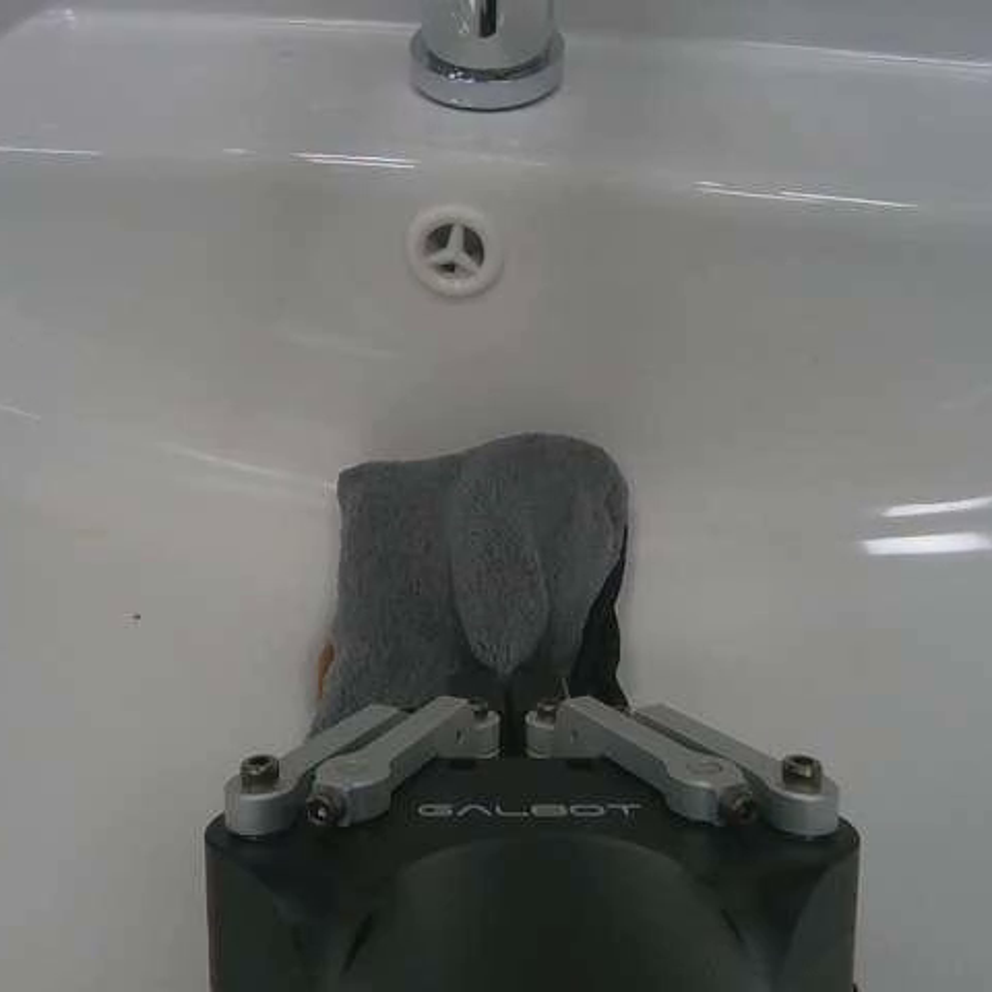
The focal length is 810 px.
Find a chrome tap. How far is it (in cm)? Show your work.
Location: (482, 52)
Edge pixels: (412, 54), (563, 54)
Size in pixels = 563 - 412 = 151 px
True size ≈ 4.7 cm
Distance from the camera = focal length * true size / size in pixels = 810 * 4.7 / 151 = 25.2 cm
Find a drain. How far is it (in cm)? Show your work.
Location: (455, 253)
Edge pixels: (408, 252), (501, 252)
Size in pixels = 501 - 408 = 93 px
True size ≈ 2.8 cm
Distance from the camera = focal length * true size / size in pixels = 810 * 2.8 / 93 = 24.4 cm
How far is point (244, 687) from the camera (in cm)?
25.3
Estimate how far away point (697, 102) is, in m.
0.25
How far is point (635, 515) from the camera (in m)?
0.27
